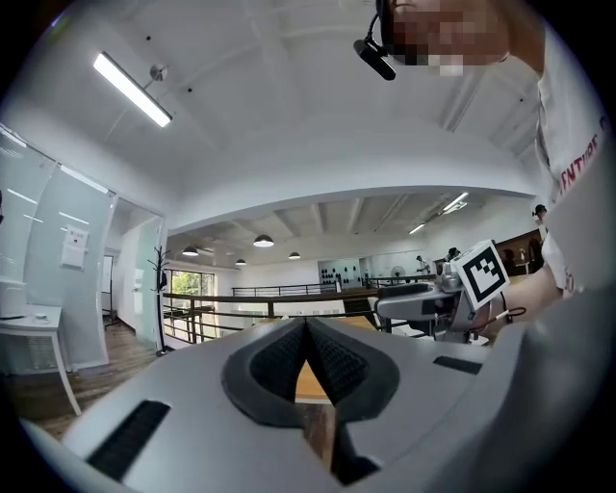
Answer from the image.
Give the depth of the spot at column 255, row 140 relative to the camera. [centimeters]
Roughly 214.8 centimeters.
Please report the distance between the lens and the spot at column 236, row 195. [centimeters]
Estimated at 192.5 centimeters.
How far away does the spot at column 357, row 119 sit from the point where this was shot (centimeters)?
About 186.4 centimeters.
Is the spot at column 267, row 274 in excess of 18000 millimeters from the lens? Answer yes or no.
No.
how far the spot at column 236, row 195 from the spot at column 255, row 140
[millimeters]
Just about 1172 millimeters.
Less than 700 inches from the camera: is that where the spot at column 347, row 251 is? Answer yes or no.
Yes.
